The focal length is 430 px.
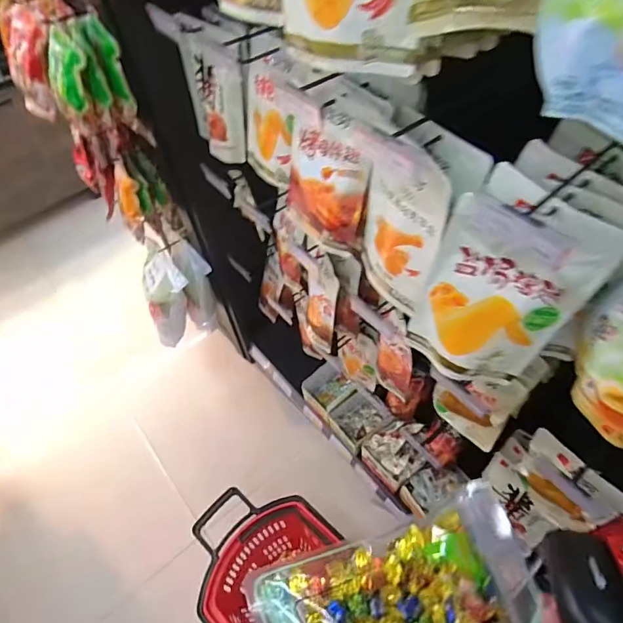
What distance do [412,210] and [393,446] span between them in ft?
2.795

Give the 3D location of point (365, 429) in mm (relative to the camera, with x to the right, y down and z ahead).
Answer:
(183, 400, 1467)

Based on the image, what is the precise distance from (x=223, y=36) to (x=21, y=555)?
5.733 ft

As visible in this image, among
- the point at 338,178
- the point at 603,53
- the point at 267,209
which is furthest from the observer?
the point at 267,209

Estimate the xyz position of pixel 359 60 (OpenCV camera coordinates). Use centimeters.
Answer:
(5.1, -27.0, 46.7)

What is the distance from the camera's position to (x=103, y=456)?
175.6 cm

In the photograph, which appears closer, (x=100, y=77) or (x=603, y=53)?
(x=603, y=53)

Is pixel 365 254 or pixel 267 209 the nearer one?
pixel 365 254

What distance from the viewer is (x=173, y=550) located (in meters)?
1.563

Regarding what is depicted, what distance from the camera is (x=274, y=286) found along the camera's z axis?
1451 millimetres

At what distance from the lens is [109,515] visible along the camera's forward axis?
1.640 m

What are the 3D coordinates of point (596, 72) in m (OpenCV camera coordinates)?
(0.203, -0.170, 0.309)

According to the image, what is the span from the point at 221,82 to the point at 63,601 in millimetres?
1684

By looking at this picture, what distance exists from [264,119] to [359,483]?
120.4 cm

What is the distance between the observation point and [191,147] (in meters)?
1.108

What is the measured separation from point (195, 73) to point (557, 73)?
815 millimetres

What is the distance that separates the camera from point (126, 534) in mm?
1609

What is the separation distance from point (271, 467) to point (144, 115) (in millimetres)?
1285

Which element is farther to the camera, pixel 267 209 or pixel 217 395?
pixel 217 395

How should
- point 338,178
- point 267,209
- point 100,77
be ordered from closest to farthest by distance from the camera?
point 338,178, point 100,77, point 267,209

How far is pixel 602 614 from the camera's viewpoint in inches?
14.71

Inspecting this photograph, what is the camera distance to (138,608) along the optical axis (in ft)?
4.763

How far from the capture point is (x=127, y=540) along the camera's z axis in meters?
1.594
